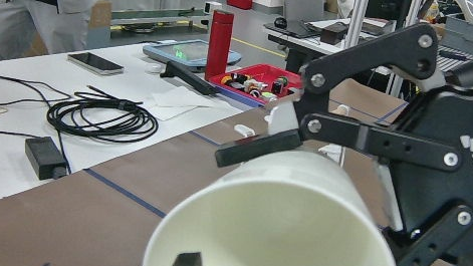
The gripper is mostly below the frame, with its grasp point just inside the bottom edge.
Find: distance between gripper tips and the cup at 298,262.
3.8 cm
